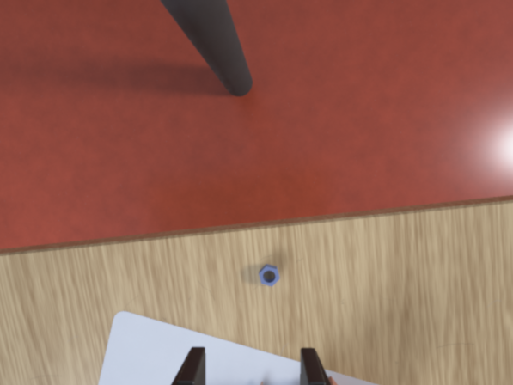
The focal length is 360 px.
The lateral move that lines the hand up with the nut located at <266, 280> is 0.8cm to the right.
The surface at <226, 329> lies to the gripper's left.
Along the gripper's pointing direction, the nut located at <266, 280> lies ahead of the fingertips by 15.3cm.
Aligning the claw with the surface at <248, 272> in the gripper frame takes 0.7cm to the left and 0.2cm up.
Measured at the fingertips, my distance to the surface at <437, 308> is 22.0cm.
